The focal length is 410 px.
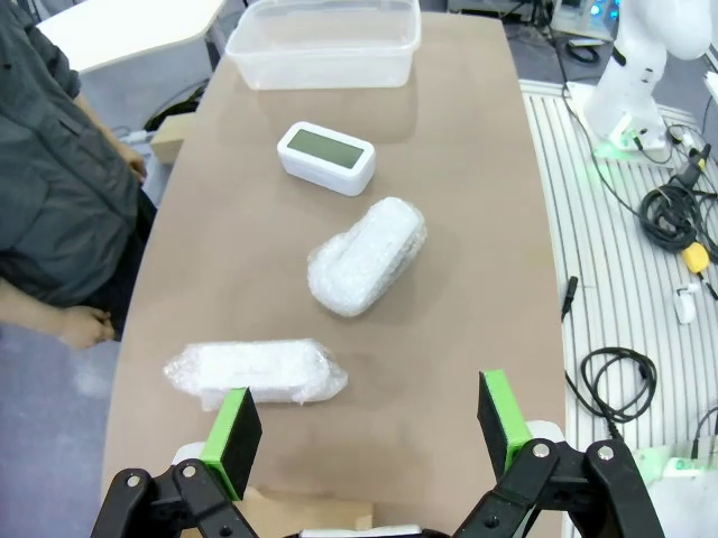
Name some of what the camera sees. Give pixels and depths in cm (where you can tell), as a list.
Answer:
- clear plastic tub (323, 43)
- bare white clock (327, 157): 55.2 cm

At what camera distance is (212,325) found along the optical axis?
20.18 inches

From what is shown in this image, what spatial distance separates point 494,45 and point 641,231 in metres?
0.48

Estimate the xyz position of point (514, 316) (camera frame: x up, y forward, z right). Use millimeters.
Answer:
(-53, 493, 194)

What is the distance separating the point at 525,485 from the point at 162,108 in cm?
248.9

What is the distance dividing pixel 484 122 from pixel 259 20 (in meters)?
0.48

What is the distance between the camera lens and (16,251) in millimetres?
481

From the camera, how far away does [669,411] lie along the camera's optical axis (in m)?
0.54

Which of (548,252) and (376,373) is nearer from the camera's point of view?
(376,373)

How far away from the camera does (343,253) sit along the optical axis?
45.1 centimetres

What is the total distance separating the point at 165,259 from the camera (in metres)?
0.56

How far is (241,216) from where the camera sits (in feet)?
1.89

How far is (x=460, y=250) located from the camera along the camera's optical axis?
53.4cm

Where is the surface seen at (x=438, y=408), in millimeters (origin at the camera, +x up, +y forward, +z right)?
(-157, 456, 90)

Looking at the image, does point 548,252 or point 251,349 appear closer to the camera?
point 251,349

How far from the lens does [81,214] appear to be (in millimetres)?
564

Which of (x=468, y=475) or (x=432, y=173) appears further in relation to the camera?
(x=432, y=173)

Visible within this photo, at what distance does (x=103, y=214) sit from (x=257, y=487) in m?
0.52
